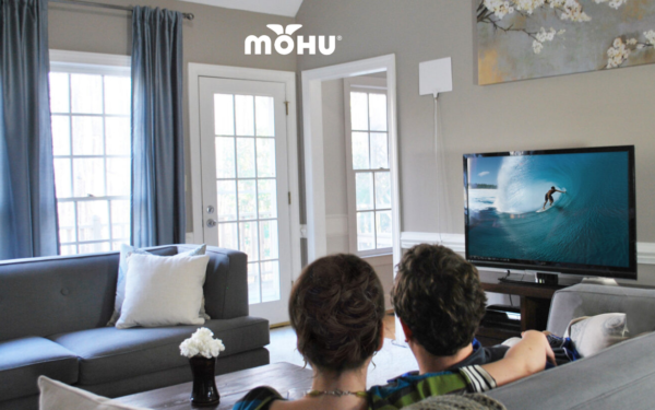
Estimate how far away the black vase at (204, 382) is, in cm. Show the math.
Edges: (203, 356), (205, 407)
Real size ≈ 18.5 cm
Size in pixels = sqrt((205 - 203)^2 + (407 - 356)^2) = 51 px
Focal length ≈ 580 px
Distance = focal length * real size / size in pixels = 580 * 18.5 / 51 = 210.4 cm
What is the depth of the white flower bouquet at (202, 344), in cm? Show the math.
Edges: (178, 346), (225, 346)
Real size ≈ 16.8 cm
Size in pixels = 225 - 178 = 47 px
Distance = focal length * real size / size in pixels = 580 * 16.8 / 47 = 207.3 cm
